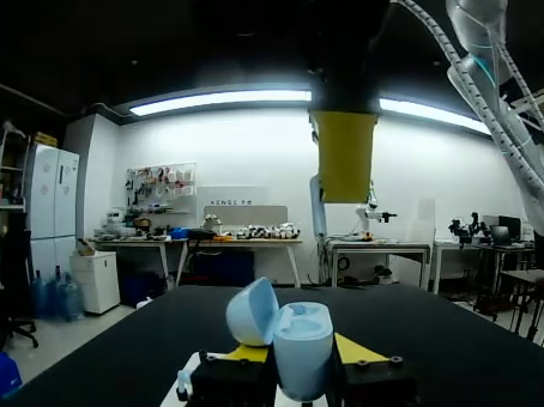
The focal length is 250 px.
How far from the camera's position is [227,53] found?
285.8 cm

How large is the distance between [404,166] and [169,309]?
3.33 metres

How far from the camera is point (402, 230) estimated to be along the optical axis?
2.92m

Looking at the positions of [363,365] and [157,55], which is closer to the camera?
[363,365]

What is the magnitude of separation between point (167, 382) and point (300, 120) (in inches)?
131.51

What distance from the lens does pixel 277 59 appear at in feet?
9.33

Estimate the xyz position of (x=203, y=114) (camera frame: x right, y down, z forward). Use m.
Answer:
(-1.000, -1.286, 3.371)

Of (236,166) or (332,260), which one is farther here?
(236,166)

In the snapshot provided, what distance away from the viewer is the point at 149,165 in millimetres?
3331

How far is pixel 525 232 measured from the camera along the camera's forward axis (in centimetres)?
250.5

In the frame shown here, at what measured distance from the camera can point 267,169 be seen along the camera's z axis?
3173 millimetres

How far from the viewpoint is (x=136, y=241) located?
256.1cm

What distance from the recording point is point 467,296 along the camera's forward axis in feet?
8.13

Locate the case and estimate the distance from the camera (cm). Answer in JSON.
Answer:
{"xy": [302, 353], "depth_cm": 7.6}

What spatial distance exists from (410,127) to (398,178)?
85.4 cm

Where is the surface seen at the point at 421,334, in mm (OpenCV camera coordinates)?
(234, 204, 310)

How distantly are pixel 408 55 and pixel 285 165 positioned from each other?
2246mm
